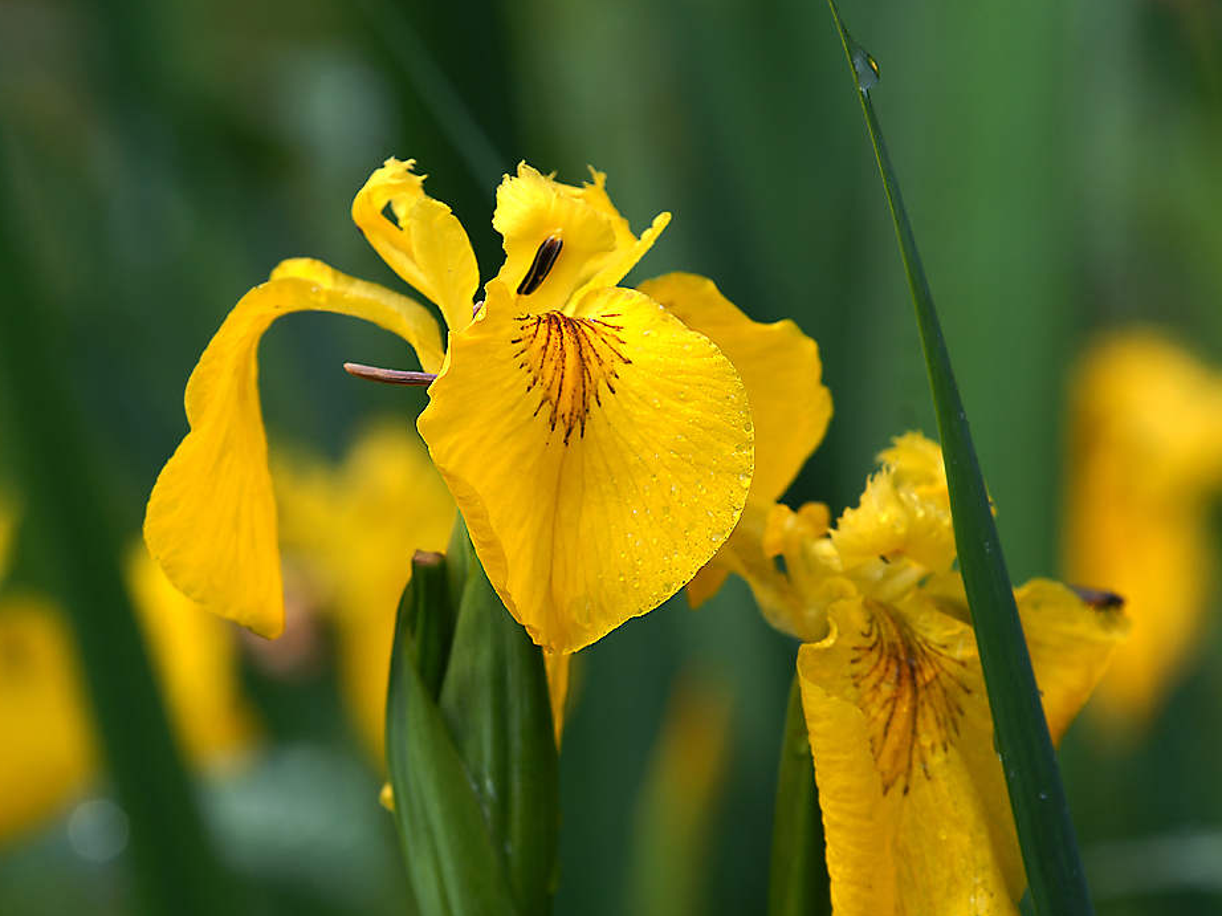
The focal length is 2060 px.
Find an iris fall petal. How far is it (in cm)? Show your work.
Pixel: (590, 456)
Edge pixels: (562, 314), (620, 621)
Span in pixels = sqrt((620 - 562)^2 + (621 - 314)^2) = 312 px
Real span: about 3.6 cm
Depth = focal length * real span / span in pixels = 2060 * 3.6 / 312 = 23.8 cm
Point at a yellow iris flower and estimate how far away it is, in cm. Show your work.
Pixel: (505, 414)
Edge pixels: (183, 439), (752, 393)
Span in pixels = sqrt((752 - 183)^2 + (439 - 393)^2) = 571 px
Real span: about 6.7 cm
Depth = focal length * real span / span in pixels = 2060 * 6.7 / 571 = 24.2 cm
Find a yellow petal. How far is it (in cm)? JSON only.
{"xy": [909, 802], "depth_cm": 25.1}
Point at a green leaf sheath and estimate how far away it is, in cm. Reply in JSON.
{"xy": [506, 753], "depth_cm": 26.2}
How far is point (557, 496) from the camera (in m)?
0.24
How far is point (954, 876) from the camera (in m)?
0.25
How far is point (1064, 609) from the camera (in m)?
0.27
